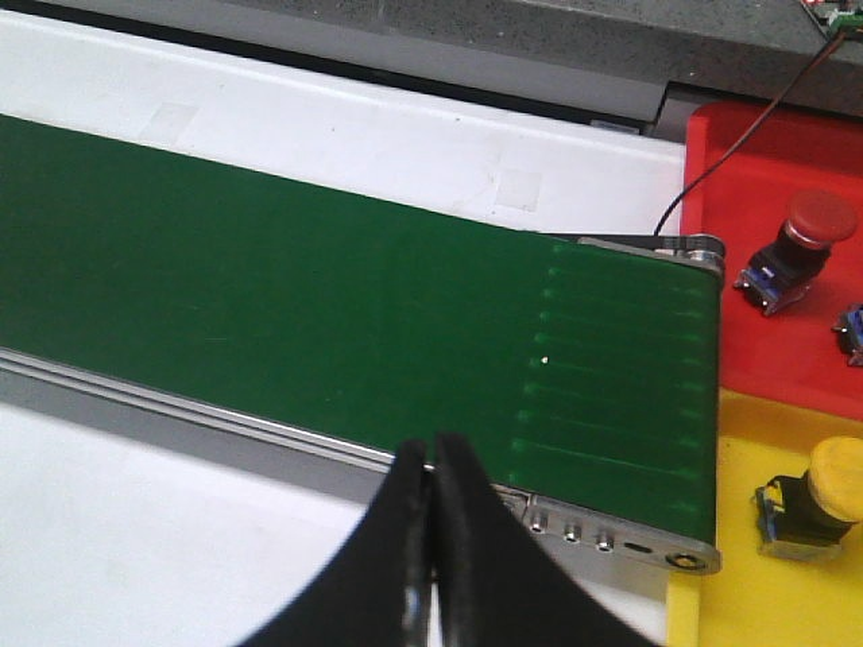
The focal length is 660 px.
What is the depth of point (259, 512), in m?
0.341
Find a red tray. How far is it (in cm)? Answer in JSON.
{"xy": [784, 357], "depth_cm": 39.9}
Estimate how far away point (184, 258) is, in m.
0.348
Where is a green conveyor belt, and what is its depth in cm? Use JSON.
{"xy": [345, 316], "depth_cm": 32.9}
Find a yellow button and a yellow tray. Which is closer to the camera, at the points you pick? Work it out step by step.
Yellow button: at (838, 457), depth ~ 28.3 cm
Yellow tray: at (762, 600), depth ~ 32.0 cm
Compare the depths: 28.3 < 32.0
Answer: yellow button
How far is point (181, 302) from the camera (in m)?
0.331
